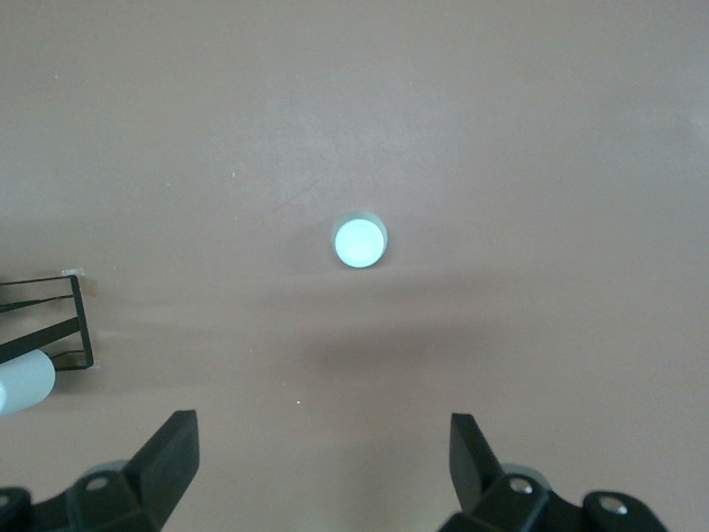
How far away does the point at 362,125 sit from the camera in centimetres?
55.4

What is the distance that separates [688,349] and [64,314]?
0.864 metres

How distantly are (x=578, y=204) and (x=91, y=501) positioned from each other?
0.604m

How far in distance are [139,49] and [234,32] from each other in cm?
12.4

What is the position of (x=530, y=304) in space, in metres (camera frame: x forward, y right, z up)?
(0.585, 0.236, -0.050)

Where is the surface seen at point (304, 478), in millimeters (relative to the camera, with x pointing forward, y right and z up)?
(618, -77, -305)

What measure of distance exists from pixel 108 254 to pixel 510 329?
0.557m

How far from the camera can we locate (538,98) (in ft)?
1.801

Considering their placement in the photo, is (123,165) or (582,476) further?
(582,476)

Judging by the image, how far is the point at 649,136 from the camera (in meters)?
0.555

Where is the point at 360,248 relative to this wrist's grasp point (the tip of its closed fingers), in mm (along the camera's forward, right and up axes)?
(328, 15, 81)

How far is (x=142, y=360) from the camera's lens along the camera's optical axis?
594 millimetres

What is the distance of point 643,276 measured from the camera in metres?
0.579

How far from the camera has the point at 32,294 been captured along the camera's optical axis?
57.8 cm

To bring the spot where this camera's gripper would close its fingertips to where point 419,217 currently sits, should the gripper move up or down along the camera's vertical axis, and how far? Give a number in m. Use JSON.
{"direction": "up", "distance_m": 0.126}

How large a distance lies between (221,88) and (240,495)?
0.568m

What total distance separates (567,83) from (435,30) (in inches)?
7.19

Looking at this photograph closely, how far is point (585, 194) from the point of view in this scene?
1.853ft

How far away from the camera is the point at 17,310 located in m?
0.580

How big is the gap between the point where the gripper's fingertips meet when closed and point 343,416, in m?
0.466

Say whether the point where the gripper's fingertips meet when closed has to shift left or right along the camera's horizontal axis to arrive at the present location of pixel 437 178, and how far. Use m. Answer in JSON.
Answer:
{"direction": "right", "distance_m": 0.115}

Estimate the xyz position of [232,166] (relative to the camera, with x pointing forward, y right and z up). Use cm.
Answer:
(56.1, -16.4, 13.2)

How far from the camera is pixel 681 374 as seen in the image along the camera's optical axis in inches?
23.50

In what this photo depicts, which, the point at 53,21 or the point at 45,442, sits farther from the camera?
the point at 45,442
